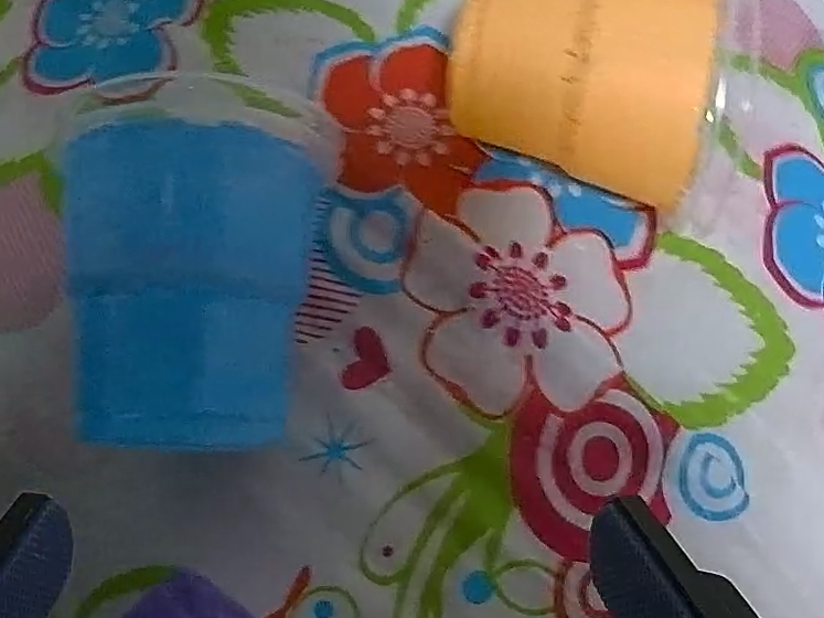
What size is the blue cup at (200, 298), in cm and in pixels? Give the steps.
True size: about 8.4 cm
Edge pixels: (200, 74), (200, 449)
Size in the image = 449 - 74 = 375 px
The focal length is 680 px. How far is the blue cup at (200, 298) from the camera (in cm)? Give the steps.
Depth = focal length * true size / size in the image = 680 * 8.4 / 375 = 15.2 cm
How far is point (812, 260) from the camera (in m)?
0.191
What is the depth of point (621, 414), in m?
0.182
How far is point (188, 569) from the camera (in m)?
0.179
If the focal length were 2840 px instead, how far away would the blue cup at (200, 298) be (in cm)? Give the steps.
Depth = focal length * true size / size in the image = 2840 * 8.4 / 375 = 63.6 cm
